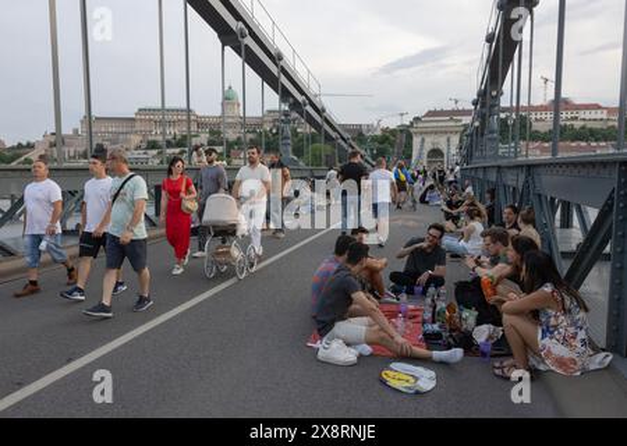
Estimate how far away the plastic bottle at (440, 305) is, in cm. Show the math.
Endpoints: (442, 287), (439, 324)
True size ≈ 35.6 cm
Size in the image = √((442 - 439)² + (324 - 287)²) = 37 px
Focal length ≈ 570 px
Distance = focal length · true size / size in the image = 570 · 35.6 / 37 = 548.4 cm
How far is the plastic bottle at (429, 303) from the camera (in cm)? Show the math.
Endpoints: (432, 286), (428, 323)
True size ≈ 37.6 cm
Size in the image = √((432 - 428)² + (323 - 286)²) = 37 px
Distance = focal length · true size / size in the image = 570 · 37.6 / 37 = 579.2 cm
